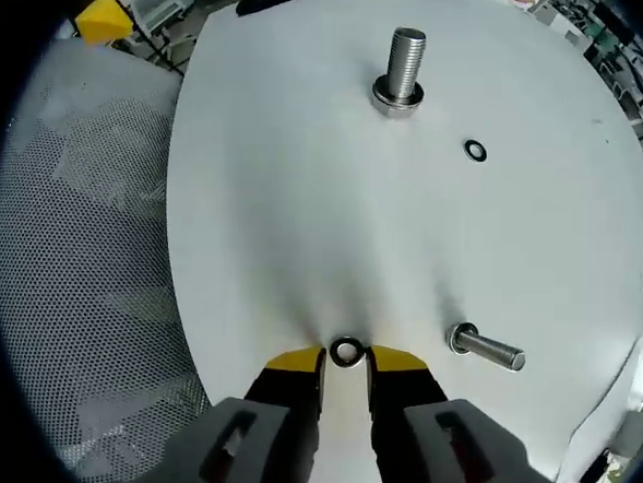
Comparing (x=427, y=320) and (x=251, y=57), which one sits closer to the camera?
(x=427, y=320)

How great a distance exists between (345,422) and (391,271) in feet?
0.333

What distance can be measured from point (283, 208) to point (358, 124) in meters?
0.079

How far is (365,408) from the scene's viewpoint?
0.113 m

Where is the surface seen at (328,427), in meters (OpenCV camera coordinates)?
(0.002, 0.119, 0.113)

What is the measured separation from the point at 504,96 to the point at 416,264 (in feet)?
0.667

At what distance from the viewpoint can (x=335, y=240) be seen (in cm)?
13.3

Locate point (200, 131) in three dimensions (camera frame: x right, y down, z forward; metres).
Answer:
(-0.107, -0.095, 0.165)

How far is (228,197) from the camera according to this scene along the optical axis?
14.8 cm

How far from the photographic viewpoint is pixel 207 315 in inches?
5.33

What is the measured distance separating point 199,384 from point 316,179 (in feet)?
0.628

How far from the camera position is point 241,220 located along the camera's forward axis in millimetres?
143

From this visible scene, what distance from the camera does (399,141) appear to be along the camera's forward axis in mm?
140

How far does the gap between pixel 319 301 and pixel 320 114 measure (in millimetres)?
129

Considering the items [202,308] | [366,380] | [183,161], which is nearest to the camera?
[366,380]

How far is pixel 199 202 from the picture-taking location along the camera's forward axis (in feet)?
0.494

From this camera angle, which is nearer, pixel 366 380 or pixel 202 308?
pixel 366 380

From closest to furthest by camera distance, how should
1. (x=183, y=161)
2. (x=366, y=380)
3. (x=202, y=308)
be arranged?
1. (x=366, y=380)
2. (x=202, y=308)
3. (x=183, y=161)

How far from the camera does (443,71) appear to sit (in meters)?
0.150

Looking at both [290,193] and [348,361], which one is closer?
[348,361]

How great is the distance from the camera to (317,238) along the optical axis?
0.442 ft

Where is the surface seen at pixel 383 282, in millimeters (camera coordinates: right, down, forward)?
(35, 23, 126)
